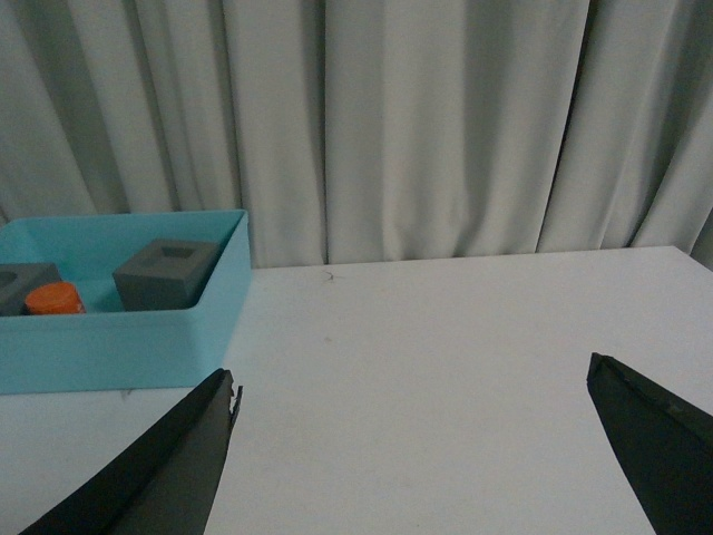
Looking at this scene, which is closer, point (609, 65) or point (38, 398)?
point (38, 398)

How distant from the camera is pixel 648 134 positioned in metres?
0.60

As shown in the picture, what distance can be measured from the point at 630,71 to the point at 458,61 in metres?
0.21

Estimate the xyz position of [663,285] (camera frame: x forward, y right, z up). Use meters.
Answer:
(0.606, 0.423, -0.018)

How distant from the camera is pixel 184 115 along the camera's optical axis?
0.53 m

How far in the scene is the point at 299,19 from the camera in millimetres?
494

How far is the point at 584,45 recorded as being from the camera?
0.52 meters

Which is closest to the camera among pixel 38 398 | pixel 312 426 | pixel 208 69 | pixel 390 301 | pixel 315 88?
pixel 312 426

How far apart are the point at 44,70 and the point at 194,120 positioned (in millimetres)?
180

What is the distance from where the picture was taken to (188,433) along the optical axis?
0.08m

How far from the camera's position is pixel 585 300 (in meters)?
0.58

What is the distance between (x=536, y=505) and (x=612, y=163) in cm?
46.6

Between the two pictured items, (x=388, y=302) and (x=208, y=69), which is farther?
(x=388, y=302)

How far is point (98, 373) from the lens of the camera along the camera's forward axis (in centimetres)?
44.8

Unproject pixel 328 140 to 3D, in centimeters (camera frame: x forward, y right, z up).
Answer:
(56.6, -3.7, 16.8)

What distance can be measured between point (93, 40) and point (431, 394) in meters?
0.52

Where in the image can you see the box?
(124, 347)

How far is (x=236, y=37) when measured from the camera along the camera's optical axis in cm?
48.5
